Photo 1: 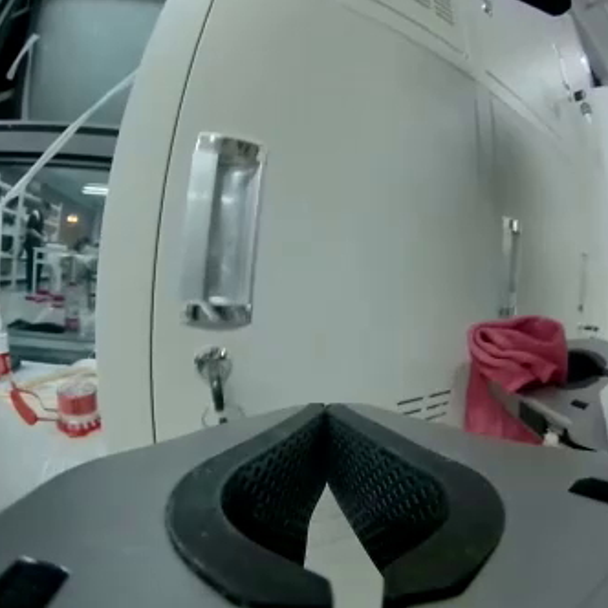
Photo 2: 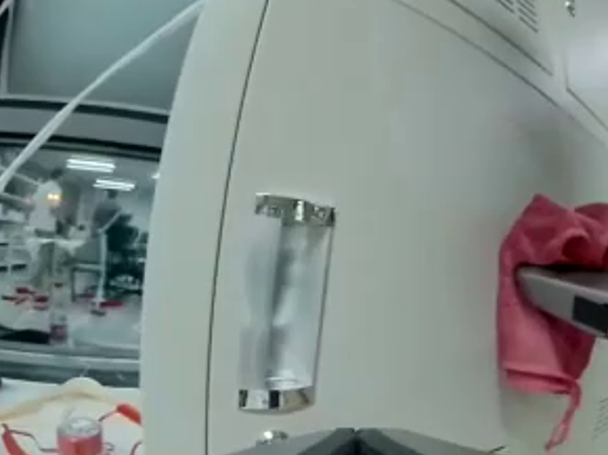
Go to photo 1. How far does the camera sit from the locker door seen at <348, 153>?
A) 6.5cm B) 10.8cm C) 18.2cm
C
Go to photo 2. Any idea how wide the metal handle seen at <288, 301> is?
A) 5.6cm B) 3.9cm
B
